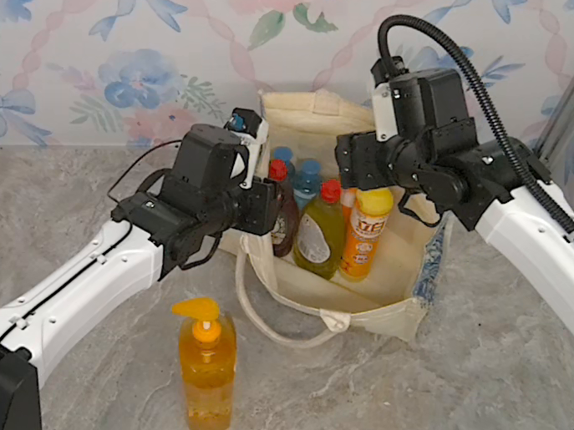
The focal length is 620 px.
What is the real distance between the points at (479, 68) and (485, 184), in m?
0.687
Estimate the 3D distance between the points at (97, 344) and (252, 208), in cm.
37.8
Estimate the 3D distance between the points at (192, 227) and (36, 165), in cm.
68.0
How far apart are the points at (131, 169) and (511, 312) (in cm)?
67.8
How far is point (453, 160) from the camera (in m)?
0.563
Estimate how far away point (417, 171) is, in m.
0.626
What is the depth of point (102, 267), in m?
0.556
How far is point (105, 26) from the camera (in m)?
1.065
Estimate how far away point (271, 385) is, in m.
0.933
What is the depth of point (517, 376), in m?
0.940
